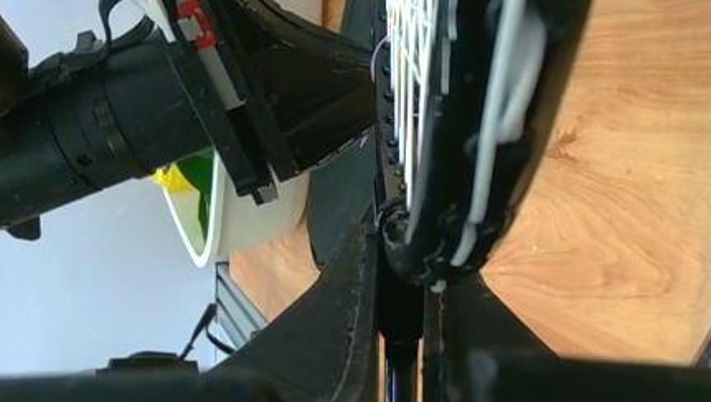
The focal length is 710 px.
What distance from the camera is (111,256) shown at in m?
0.853

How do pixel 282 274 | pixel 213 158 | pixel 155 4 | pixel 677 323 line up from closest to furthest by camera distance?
pixel 677 323 → pixel 155 4 → pixel 213 158 → pixel 282 274

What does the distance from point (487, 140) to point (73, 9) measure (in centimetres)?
82.1

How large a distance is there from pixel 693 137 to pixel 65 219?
2.479 feet

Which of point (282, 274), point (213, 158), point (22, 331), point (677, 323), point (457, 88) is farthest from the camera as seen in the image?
point (22, 331)

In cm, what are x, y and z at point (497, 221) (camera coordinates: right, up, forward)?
(1.4, -0.2, 7.1)

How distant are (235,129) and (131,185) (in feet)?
1.966

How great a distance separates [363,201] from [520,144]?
35.2cm

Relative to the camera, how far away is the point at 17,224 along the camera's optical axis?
1.035 feet

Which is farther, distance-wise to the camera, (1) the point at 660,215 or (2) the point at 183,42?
(2) the point at 183,42

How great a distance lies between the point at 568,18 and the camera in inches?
2.11

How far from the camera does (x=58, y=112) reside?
0.273 metres

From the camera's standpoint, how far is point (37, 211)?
0.296 meters

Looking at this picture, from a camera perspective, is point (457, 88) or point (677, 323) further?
point (677, 323)

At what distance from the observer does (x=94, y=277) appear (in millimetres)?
850

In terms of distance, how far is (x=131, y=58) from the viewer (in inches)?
10.71

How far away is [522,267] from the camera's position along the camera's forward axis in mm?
294

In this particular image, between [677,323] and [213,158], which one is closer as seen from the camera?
[677,323]

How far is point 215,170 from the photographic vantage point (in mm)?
489

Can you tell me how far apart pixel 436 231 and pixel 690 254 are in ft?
0.548

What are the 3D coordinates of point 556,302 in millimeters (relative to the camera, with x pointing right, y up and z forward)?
(79, -39, 275)

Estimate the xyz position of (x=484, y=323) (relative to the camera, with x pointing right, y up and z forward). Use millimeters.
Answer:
(17, -16, 91)

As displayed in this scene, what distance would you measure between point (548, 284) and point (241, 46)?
153 millimetres
